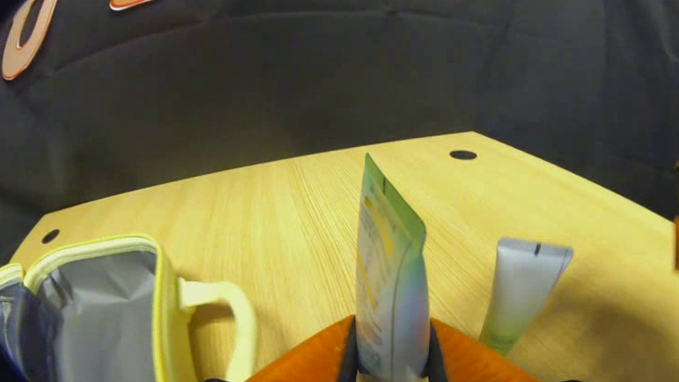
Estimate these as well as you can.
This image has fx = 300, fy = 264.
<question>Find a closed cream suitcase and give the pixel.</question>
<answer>I don't see a closed cream suitcase.</answer>
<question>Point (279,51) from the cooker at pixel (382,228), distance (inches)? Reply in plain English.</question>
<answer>I don't see the cooker anywhere in the frame.</answer>
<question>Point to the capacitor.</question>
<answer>I can't see the capacitor here.</answer>
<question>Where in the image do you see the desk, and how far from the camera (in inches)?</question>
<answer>(247,226), 10.1 inches</answer>
